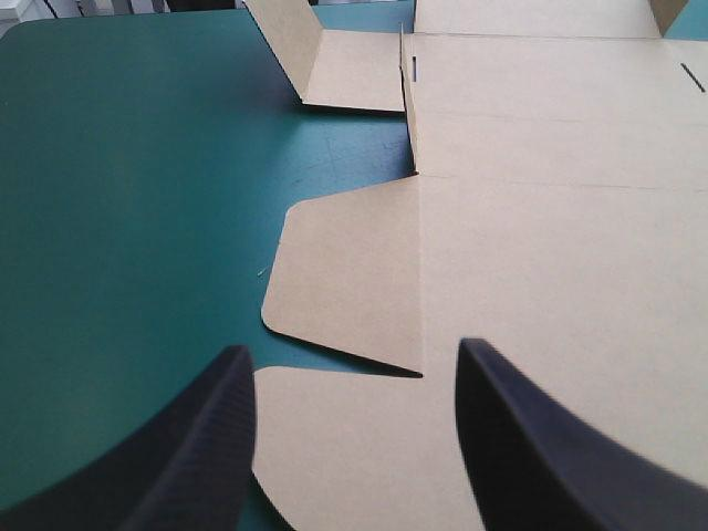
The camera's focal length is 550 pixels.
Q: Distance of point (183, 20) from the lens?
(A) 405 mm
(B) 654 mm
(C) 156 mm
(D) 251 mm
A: (B) 654 mm
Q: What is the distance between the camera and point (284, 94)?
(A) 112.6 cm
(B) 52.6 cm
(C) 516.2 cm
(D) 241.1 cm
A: (B) 52.6 cm
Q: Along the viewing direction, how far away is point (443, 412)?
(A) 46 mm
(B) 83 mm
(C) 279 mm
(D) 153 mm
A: (C) 279 mm
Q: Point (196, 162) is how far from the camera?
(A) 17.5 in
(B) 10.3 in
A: (A) 17.5 in
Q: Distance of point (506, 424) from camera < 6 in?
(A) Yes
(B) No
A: (A) Yes
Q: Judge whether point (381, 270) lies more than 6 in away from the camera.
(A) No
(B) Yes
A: (B) Yes
